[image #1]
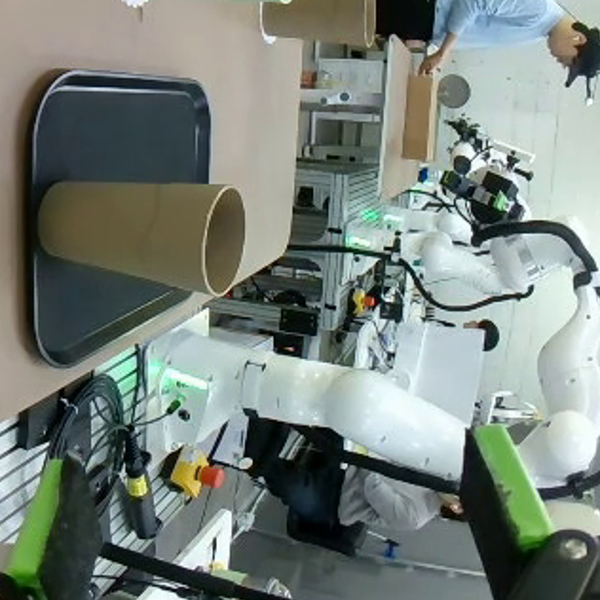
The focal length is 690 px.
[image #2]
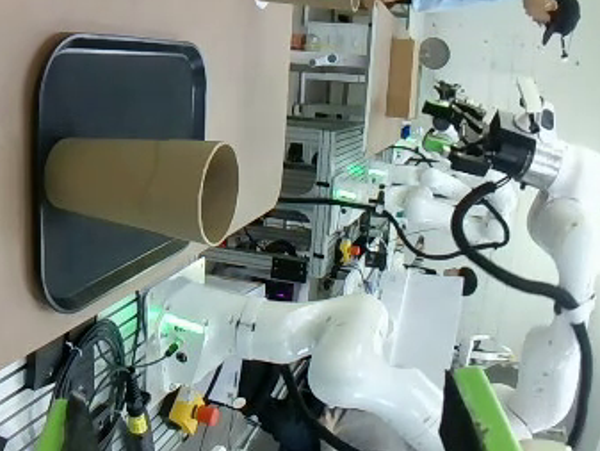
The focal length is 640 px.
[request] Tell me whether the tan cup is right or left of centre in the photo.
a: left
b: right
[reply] a
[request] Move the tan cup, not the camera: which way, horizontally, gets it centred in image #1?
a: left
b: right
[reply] b
